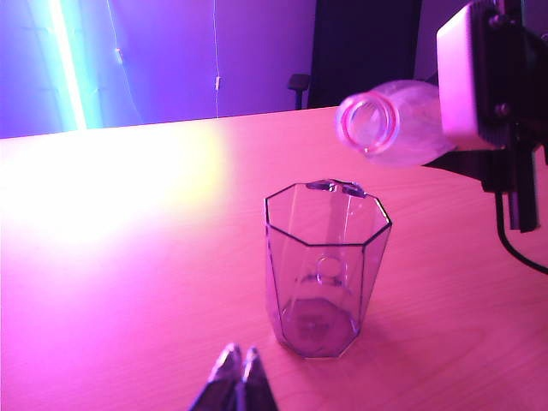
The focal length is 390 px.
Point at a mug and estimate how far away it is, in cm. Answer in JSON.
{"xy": [326, 265], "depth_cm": 22.2}
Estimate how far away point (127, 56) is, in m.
1.67
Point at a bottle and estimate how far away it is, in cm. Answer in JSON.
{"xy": [396, 125], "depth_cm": 21.8}
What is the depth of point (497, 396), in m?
0.25
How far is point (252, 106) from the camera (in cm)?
199.7
